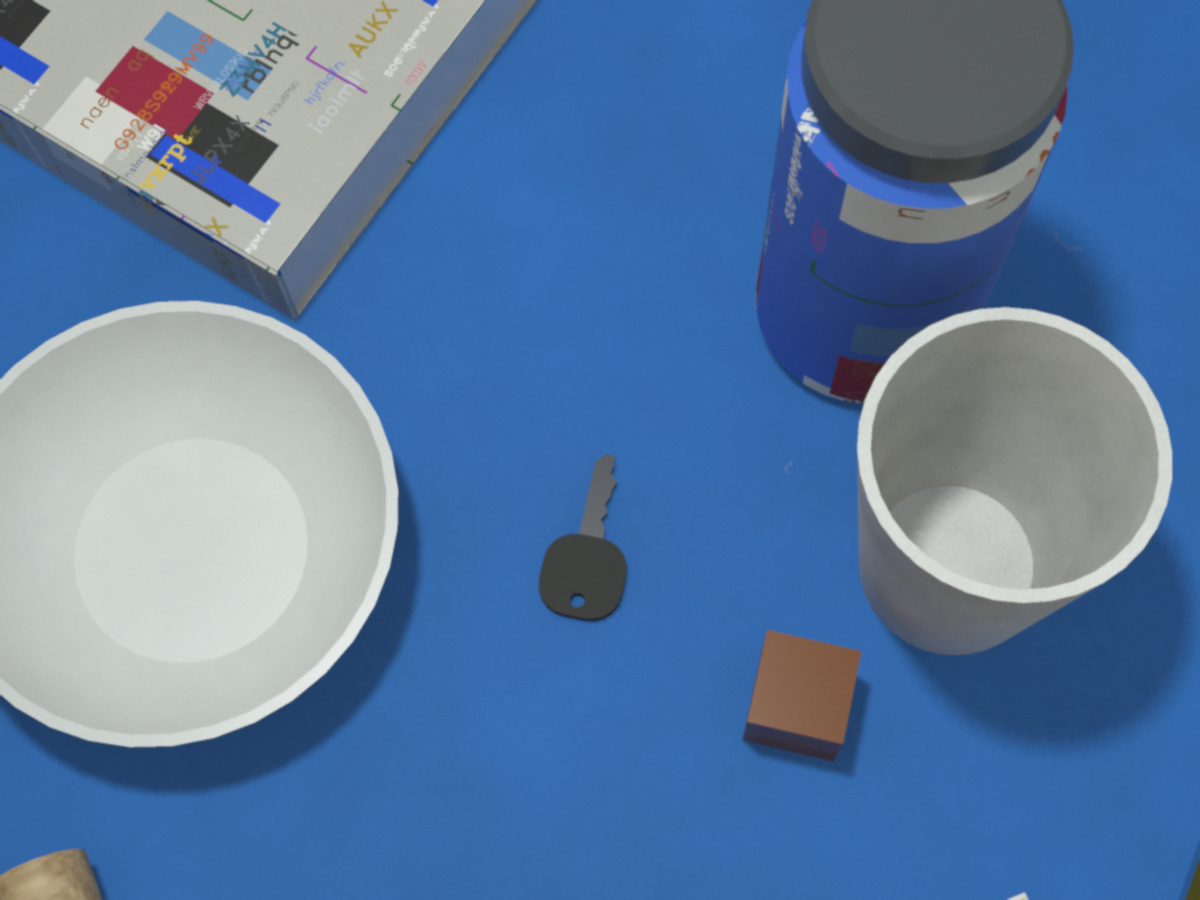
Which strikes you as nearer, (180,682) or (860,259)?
(860,259)

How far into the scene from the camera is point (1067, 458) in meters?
0.48

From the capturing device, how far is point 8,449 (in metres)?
0.51

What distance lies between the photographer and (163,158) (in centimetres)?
52.7

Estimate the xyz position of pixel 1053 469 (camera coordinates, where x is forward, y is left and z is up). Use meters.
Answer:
(0.485, -0.116, -0.005)

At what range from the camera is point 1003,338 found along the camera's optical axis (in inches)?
17.60

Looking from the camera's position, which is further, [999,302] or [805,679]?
[999,302]

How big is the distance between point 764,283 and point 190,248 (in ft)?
0.54

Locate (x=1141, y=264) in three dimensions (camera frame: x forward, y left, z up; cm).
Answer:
(54.6, -15.6, 5.3)

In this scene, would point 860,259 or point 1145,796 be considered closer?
point 860,259

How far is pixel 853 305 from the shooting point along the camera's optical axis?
1.539 ft

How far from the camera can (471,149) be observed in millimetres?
562

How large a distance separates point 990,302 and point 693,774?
0.526 feet

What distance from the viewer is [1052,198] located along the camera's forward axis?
553 millimetres

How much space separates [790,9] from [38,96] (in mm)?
223

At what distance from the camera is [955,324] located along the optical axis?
17.28 inches

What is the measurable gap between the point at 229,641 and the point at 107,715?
4.0 cm

